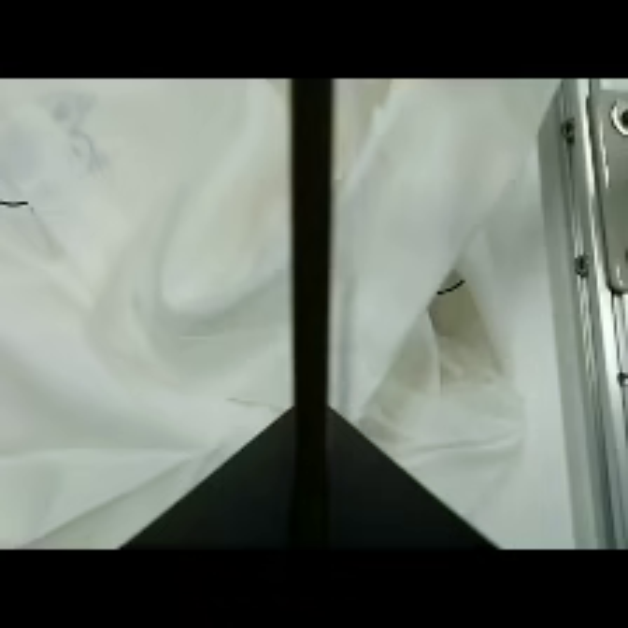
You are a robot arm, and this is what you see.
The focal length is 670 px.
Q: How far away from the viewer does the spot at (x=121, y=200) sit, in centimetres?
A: Approximately 26.2 cm
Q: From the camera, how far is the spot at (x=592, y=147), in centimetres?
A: Approximately 33.0 cm
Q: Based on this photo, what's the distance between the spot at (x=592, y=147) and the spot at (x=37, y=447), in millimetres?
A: Approximately 286 mm
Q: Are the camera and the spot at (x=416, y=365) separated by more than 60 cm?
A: Nope
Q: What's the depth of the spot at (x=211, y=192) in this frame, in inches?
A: Approximately 10.5 in
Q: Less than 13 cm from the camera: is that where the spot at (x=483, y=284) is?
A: Nope
